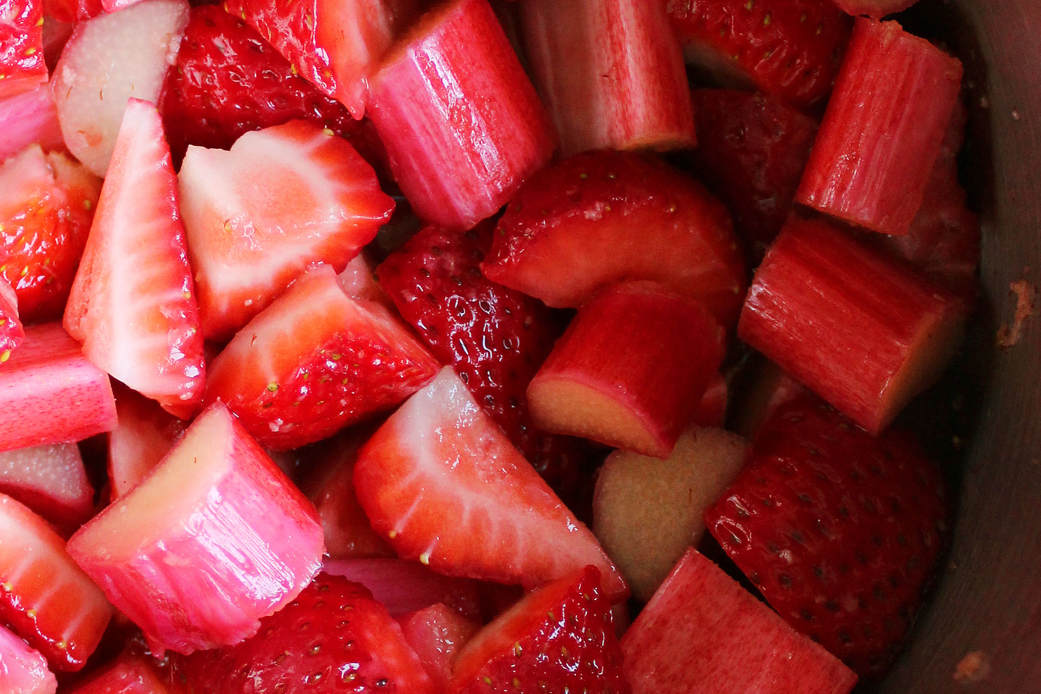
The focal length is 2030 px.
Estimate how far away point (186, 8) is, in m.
0.243
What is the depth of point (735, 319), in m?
0.241
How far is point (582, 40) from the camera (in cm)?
23.9
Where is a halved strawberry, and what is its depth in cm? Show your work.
Location: (140, 275)
Opposite edges: (129, 103), (154, 401)
Apparent size = √((154 - 129)² + (401 - 103)²) = 299 px
Actual size ≈ 3.4 cm
Depth = focal length · actual size / apparent size = 2030 · 3.4 / 299 = 23.1 cm
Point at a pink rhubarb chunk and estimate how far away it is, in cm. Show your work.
Location: (204, 541)
Opposite edges: (115, 608), (287, 479)
Apparent size = √((287 - 115)² + (608 - 479)²) = 215 px
Actual size ≈ 2.3 cm
Depth = focal length · actual size / apparent size = 2030 · 2.3 / 215 = 21.7 cm
